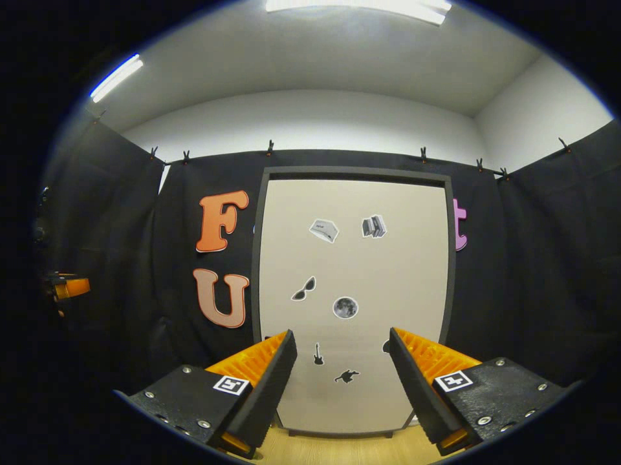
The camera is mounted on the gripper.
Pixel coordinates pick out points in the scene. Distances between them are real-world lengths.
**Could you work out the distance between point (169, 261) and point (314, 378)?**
approximately 0.919 m

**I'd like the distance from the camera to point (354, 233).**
approximately 0.310 m

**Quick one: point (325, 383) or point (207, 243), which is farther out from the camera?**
point (207, 243)

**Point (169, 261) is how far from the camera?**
approximately 0.854 m

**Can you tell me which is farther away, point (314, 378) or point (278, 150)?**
point (278, 150)

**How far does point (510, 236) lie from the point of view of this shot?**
approximately 0.719 m

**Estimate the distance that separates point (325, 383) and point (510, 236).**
approximately 1.169 m

